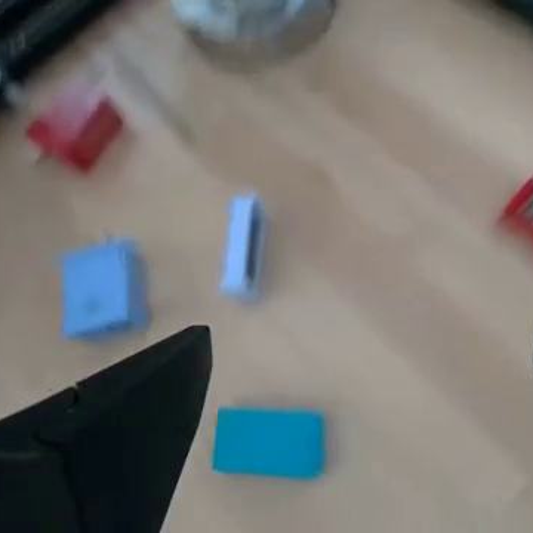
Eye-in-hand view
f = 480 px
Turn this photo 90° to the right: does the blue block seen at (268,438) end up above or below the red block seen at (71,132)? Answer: below
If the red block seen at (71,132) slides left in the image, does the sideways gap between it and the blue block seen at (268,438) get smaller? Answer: no
